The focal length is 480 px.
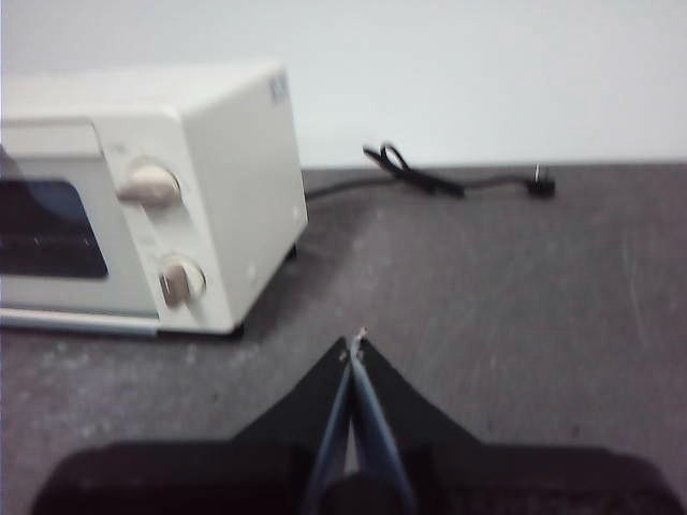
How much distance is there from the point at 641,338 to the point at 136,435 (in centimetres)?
38.2

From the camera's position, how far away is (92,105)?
31.9cm

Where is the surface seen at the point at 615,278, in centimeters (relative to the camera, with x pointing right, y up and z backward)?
(24.7, -2.1, -45.7)

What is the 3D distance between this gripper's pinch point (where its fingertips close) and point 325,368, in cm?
2.7

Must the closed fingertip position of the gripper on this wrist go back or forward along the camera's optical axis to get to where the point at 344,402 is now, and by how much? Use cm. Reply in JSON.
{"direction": "back", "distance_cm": 2.5}

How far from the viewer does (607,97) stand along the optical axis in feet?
2.238

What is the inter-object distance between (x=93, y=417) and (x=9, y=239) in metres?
0.161

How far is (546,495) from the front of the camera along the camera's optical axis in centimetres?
5.3

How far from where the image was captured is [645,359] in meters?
0.361

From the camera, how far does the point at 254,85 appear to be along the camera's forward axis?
0.404 meters

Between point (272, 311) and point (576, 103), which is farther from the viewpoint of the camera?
point (576, 103)

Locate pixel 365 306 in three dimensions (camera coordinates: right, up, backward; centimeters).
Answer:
(1.2, -4.7, -45.0)

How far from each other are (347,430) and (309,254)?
0.434 metres

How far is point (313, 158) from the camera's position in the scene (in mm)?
804

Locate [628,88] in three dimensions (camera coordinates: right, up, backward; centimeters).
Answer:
(38.2, 23.2, -67.2)

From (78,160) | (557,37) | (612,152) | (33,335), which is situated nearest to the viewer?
(78,160)

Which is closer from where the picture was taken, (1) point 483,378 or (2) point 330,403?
(2) point 330,403

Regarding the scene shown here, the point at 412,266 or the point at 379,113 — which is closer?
the point at 412,266

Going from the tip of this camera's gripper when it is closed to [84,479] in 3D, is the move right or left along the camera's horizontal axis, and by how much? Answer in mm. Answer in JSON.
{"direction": "left", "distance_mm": 29}

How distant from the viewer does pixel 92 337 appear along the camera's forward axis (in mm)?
438

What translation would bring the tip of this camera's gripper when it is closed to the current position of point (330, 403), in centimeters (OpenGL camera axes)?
(-0.4, -0.2, 4.2)

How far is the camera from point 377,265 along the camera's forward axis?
51.5cm

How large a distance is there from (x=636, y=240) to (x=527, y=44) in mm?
318

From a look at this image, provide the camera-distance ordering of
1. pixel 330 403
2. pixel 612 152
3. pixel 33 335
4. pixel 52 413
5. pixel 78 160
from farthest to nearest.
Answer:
pixel 612 152 → pixel 33 335 → pixel 52 413 → pixel 78 160 → pixel 330 403

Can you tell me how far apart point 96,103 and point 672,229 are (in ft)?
1.854

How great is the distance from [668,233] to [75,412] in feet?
1.916

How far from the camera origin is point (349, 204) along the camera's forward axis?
2.177ft
